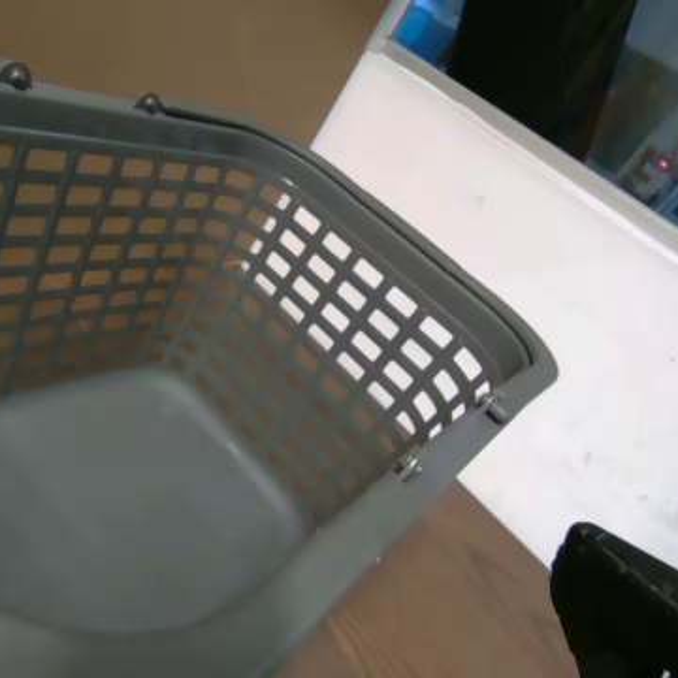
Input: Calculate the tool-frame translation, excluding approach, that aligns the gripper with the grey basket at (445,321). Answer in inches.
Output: 5.3in to the right / 4.4in down
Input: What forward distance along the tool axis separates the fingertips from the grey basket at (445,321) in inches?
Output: 13.3in
